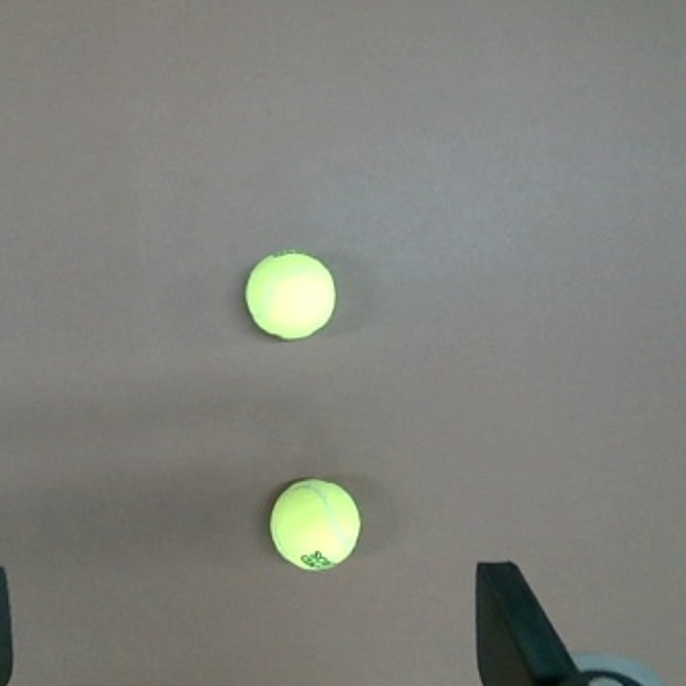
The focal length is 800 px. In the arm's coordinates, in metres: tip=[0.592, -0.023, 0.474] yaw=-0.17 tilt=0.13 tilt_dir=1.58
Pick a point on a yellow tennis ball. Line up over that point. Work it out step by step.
Yellow tennis ball: at (316, 512)
Spot straight below the gripper: (291, 372)
Gap right in the picture ≈ 0.018 m
Gap up in the picture ≈ -0.098 m
Picture right, in the arm's axes = (cos(yaw), sin(yaw)) = (cos(-0.17), sin(-0.17)) = (0.986, -0.169)
Picture up, in the arm's axes = (-sin(yaw), cos(yaw)) = (0.169, 0.986)
Move = gap right · picture right + gap up · picture up = 0.018 · (0.986, -0.169) + (-0.098) · (0.169, 0.986) = (0.001, -0.100) m
New position = tip + move = (0.592, -0.023) + (0.001, -0.100) = (0.593, -0.123) m
Distance to move = √(0.001² + (-0.100)²) = 0.100 m
Lined up before moving (within 0.02 m)? 0.100 ≥ 0.02, so no
